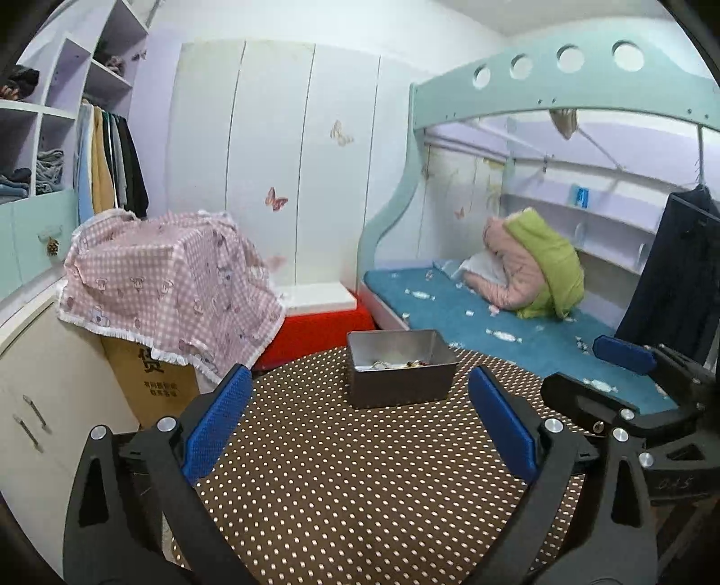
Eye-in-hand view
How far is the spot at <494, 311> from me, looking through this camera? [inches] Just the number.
51.9
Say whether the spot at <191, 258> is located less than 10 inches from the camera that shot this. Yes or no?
No.
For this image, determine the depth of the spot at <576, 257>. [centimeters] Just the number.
118.4
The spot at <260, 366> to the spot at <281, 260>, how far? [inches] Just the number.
23.7
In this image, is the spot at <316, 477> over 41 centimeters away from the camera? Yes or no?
No.
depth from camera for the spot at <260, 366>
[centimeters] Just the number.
129.6
